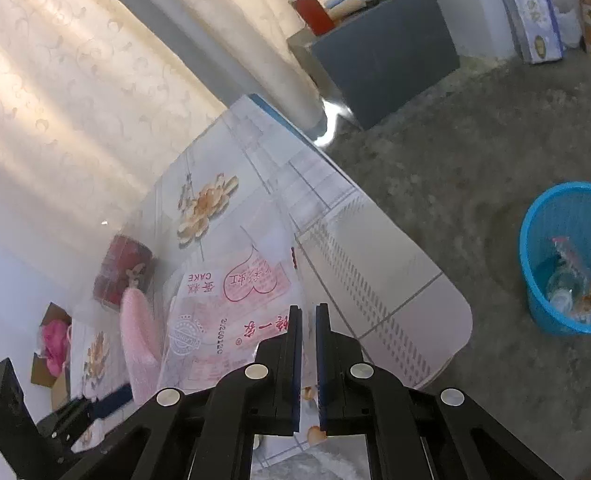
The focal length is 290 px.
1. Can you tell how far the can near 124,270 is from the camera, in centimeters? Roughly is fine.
32
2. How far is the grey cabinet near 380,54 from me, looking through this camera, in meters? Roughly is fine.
0.79
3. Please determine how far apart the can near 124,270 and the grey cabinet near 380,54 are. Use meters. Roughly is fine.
0.96
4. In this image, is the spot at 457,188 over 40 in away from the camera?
no
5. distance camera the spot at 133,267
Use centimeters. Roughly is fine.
33
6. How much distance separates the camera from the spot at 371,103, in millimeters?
911
